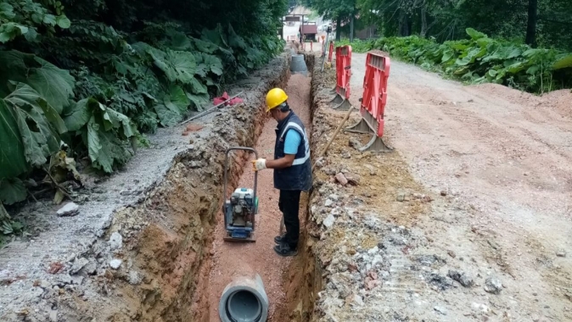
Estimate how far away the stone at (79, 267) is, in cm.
295.5
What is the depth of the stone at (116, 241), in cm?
334.6
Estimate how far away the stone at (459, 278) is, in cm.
308.0
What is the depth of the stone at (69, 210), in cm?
362.7
